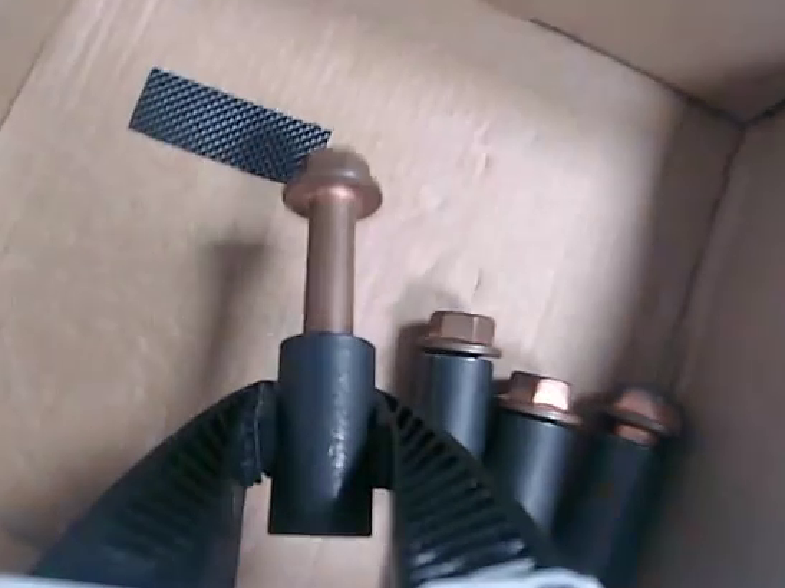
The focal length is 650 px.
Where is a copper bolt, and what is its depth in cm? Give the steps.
Position in the image: (333, 250)
Edges: (332, 148), (332, 332)
Size in pixels = 332 - 148 = 184 px
Real size ~ 4.0 cm
Distance = focal length * real size / size in pixels = 650 * 4.0 / 184 = 14.1 cm
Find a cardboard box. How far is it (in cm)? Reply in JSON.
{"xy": [91, 300], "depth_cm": 16.2}
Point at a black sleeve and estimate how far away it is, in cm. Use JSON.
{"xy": [322, 465], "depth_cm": 12.1}
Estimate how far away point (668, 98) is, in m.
0.178
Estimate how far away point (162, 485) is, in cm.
9.9
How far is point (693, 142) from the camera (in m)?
0.177
